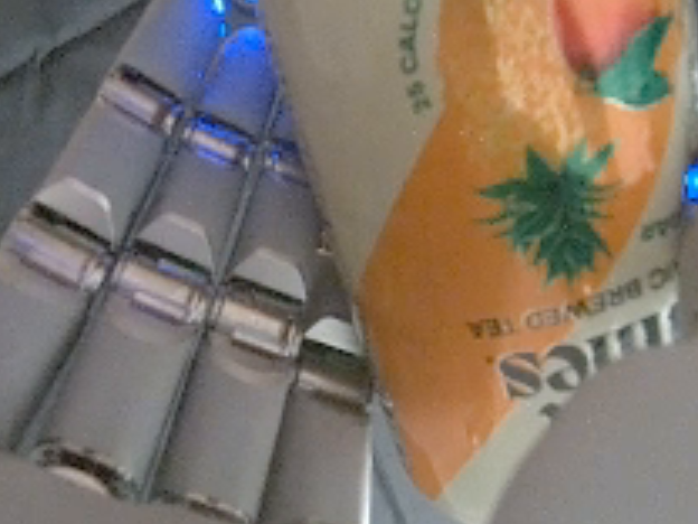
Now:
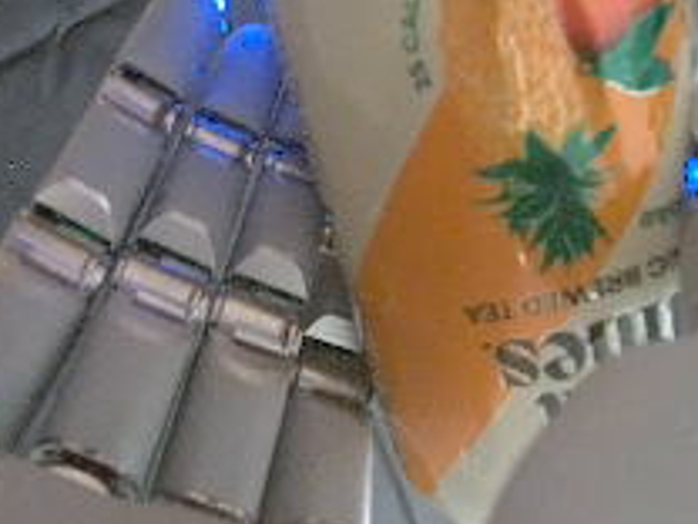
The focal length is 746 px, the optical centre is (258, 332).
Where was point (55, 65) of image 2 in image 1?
[35, 91]
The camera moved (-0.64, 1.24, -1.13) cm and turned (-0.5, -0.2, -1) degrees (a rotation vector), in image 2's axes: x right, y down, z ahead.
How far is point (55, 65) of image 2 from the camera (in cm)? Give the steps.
In image 1: (35, 91)
Lens distortion: small, but non-square pixels can throw off triangulation
Estimated depth: about 53.0 cm
